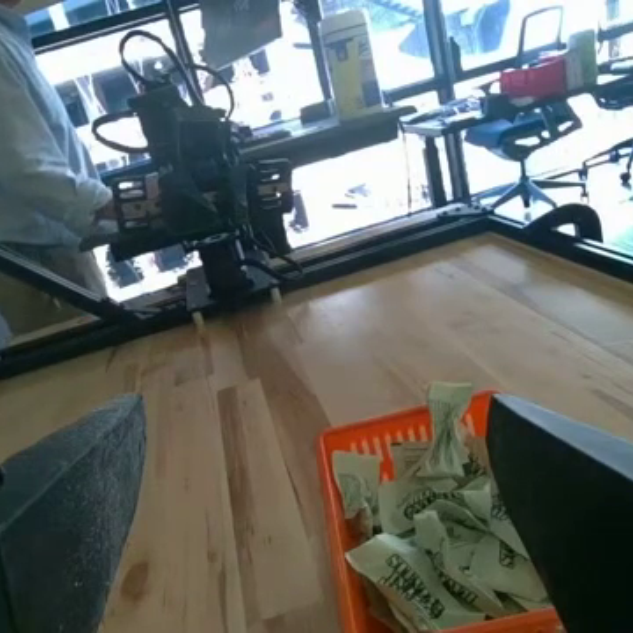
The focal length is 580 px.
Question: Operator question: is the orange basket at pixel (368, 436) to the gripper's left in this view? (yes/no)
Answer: no

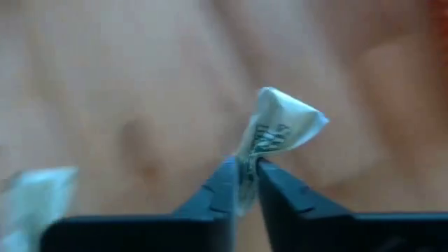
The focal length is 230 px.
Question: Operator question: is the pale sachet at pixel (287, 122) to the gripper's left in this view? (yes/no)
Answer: no

